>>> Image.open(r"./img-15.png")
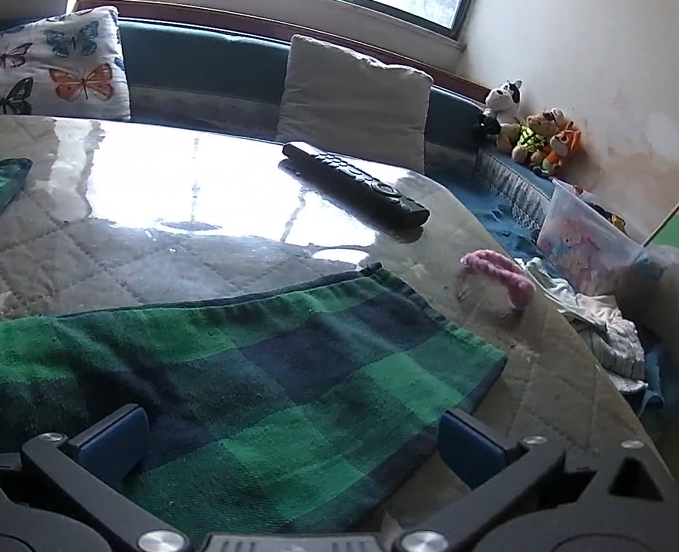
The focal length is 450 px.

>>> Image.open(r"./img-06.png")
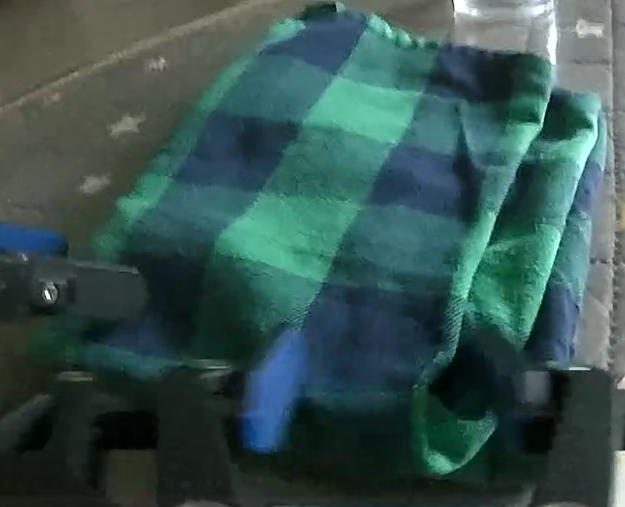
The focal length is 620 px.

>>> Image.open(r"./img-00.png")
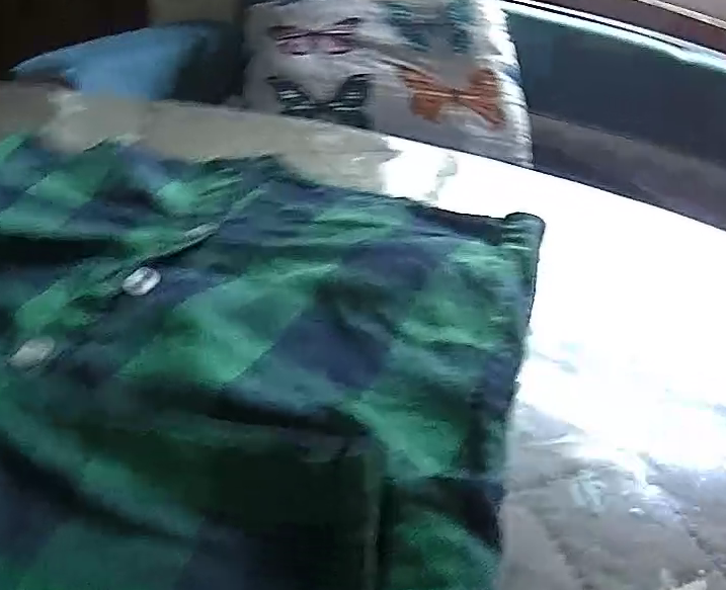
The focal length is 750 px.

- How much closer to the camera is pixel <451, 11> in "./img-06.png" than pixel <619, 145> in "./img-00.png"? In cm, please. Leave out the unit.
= 132.2
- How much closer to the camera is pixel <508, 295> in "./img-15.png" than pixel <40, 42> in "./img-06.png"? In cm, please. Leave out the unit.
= 256.3
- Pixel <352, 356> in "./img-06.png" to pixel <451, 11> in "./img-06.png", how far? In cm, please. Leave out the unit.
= 32.2
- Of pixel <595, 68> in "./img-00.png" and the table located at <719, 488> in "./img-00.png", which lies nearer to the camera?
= table located at <719, 488> in "./img-00.png"
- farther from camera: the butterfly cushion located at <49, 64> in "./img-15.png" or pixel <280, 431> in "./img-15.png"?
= butterfly cushion located at <49, 64> in "./img-15.png"
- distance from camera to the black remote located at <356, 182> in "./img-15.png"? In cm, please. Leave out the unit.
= 40.6
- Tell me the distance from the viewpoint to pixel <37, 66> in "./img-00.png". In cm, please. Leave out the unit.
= 145.8
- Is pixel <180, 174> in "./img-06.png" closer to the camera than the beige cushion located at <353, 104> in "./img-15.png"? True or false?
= true
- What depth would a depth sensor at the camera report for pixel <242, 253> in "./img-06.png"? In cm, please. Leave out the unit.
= 20.6
